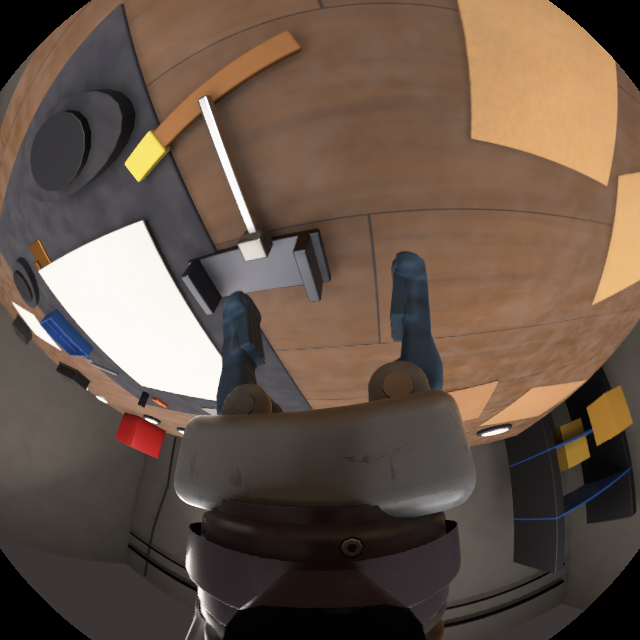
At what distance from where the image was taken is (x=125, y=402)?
2.510 ft

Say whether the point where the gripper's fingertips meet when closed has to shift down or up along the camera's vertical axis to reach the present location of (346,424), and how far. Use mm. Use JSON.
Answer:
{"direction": "down", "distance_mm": 39}

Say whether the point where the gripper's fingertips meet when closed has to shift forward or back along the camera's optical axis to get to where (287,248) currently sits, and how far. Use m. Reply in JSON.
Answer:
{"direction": "forward", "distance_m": 0.060}

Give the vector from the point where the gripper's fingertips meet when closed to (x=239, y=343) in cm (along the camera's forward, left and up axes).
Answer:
(-2.6, 3.5, -2.7)

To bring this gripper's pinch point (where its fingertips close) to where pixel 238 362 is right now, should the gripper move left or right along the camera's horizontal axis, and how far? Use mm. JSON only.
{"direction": "left", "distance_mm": 33}

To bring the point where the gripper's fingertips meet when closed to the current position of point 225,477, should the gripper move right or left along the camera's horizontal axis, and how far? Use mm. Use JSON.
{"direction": "left", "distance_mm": 22}

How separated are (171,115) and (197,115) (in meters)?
0.021

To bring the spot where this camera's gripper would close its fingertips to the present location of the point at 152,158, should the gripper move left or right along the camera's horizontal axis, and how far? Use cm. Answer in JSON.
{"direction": "left", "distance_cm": 12.5}

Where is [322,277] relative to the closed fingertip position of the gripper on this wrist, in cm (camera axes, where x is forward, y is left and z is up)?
(8.0, -0.2, 1.9)

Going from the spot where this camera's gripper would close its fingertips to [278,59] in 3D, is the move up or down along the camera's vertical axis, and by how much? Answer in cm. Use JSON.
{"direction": "up", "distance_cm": 13.6}

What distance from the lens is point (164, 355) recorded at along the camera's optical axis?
0.338 m

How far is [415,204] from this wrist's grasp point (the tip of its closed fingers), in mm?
102

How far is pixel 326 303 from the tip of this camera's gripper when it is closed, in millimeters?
113

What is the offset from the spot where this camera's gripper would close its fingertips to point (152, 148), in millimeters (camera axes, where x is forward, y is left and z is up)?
(-12, 123, 108)

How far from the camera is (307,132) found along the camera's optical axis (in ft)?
0.395

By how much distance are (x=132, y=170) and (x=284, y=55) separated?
0.140m

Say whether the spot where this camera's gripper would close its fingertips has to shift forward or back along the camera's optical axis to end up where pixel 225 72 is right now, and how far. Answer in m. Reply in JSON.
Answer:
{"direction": "back", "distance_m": 0.043}

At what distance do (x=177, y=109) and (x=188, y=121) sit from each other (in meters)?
0.014

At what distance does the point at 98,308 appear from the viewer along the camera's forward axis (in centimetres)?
26.1

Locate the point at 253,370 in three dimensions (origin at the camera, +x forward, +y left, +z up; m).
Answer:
(0.099, 0.029, -0.022)
